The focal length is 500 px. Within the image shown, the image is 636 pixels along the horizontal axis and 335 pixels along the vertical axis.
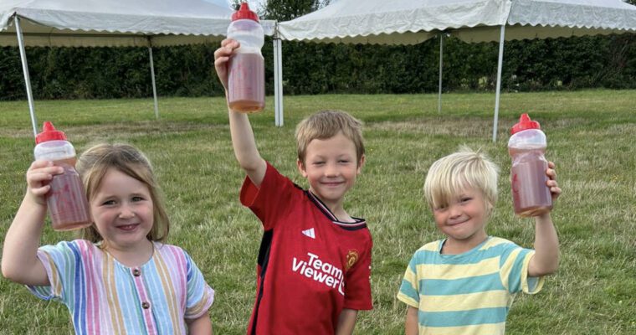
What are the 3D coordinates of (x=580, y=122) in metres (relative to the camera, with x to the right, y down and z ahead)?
(5.26, -0.90, 10.11)

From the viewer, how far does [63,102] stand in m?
22.3

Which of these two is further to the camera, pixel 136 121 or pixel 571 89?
pixel 571 89

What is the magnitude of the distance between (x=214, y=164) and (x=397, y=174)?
2398mm

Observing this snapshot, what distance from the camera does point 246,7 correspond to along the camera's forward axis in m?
1.54

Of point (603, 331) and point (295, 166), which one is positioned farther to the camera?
point (295, 166)

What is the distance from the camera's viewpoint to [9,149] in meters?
8.04

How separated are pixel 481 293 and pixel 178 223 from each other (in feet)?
10.0

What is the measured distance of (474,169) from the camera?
178cm

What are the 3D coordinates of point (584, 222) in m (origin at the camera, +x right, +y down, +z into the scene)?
(2.17, 0.45, 4.10)

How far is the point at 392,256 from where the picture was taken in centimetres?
351

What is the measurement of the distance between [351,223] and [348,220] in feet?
0.12

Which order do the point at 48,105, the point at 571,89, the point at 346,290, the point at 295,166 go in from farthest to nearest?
1. the point at 571,89
2. the point at 48,105
3. the point at 295,166
4. the point at 346,290

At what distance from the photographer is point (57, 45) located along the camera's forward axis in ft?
41.6

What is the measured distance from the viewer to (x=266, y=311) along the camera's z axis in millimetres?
1802

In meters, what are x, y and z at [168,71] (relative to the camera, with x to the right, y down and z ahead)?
(-7.70, -4.94, 26.00)

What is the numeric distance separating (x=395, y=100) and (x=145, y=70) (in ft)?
44.3

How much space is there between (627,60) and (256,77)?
29.9 m

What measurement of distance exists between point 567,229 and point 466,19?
14.5 feet

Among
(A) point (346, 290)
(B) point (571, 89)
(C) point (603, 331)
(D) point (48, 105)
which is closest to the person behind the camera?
(A) point (346, 290)

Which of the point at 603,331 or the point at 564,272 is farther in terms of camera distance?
the point at 564,272

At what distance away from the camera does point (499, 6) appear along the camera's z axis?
7133 mm

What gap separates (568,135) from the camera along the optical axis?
8.42m
